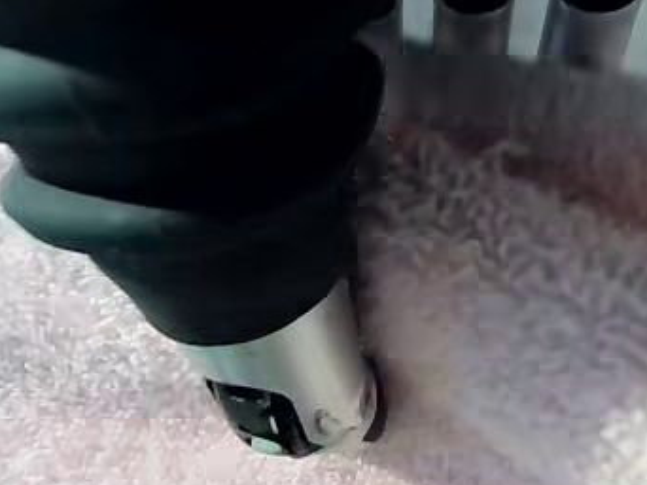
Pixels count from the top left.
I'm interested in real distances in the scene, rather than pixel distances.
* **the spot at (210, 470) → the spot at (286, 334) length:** 0.05 m.
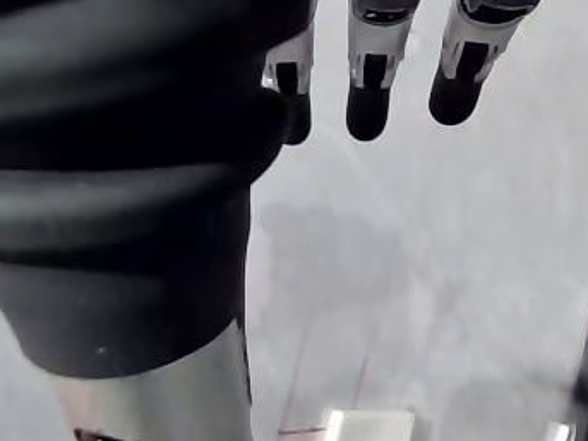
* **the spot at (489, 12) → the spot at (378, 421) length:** 0.31 m.
